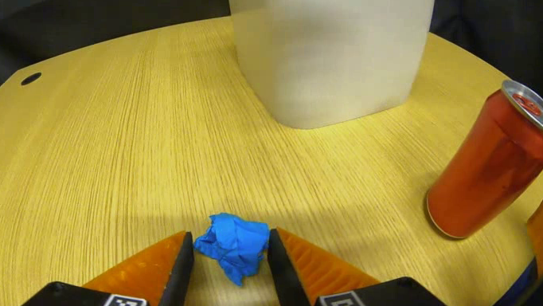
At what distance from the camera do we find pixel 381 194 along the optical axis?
17.5cm

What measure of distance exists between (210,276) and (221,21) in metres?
0.545

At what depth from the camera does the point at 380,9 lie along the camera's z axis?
148 millimetres

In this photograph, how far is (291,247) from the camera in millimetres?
127

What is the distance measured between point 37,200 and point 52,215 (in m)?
0.032

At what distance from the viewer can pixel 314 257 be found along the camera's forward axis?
0.117 metres

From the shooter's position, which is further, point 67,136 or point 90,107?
point 90,107

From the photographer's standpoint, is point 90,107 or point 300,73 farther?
point 90,107

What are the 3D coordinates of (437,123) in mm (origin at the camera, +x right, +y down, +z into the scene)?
(185, -31, 237)

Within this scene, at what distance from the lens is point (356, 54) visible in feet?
0.572

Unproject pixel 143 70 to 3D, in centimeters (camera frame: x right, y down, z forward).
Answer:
(-18.6, -13.7, 32.2)

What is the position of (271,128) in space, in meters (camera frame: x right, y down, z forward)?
(0.000, -0.024, 0.227)

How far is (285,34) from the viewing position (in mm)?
152

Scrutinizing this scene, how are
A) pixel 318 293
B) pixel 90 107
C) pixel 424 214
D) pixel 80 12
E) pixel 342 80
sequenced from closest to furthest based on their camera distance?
pixel 318 293 < pixel 424 214 < pixel 342 80 < pixel 90 107 < pixel 80 12

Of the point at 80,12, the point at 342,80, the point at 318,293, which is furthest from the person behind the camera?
the point at 80,12

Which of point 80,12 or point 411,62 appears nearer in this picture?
point 411,62

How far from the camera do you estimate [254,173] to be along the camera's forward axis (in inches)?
7.41

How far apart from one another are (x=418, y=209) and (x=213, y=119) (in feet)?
0.657

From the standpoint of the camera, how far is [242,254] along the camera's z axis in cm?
13.4

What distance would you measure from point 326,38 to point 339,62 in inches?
1.02

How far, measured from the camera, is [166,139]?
0.702 feet

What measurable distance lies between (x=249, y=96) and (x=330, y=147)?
11.1cm

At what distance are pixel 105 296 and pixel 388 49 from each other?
9.85 inches
